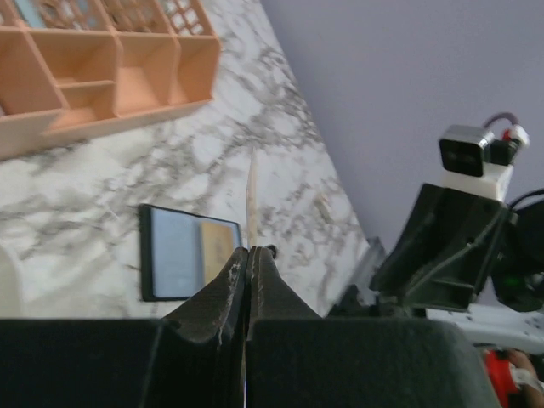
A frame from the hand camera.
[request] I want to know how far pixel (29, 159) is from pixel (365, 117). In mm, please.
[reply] 669mm
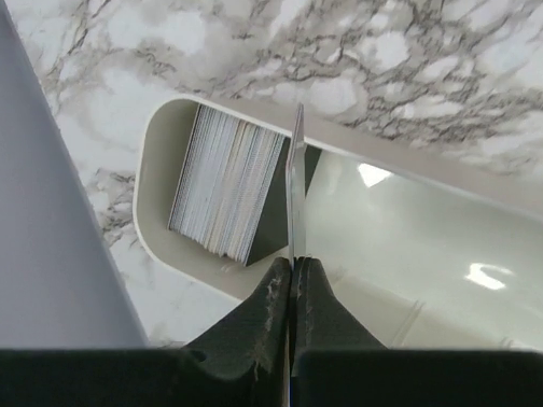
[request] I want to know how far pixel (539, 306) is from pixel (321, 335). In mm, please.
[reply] 223mm
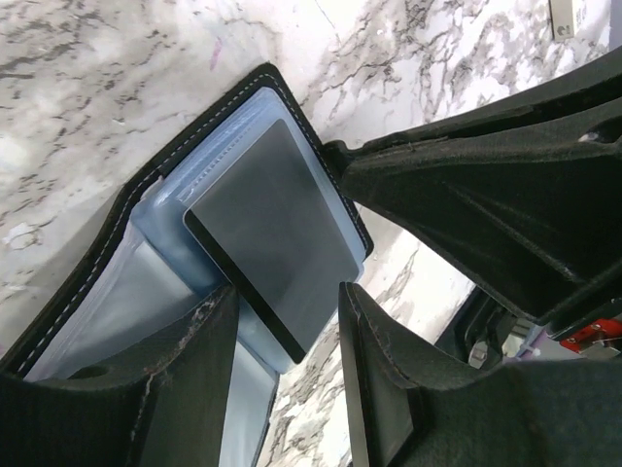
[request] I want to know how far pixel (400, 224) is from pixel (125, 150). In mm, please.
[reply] 92mm
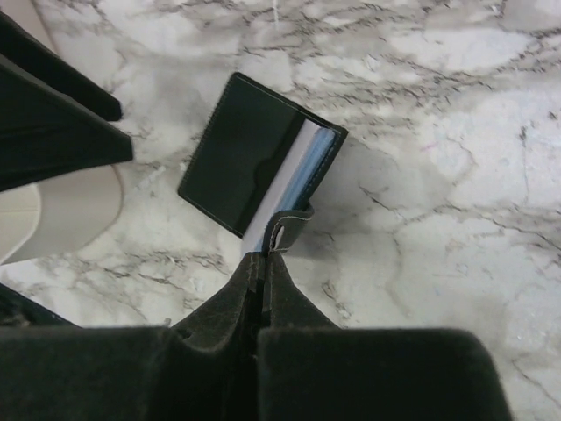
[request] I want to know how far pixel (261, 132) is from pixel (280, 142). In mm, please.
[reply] 17mm
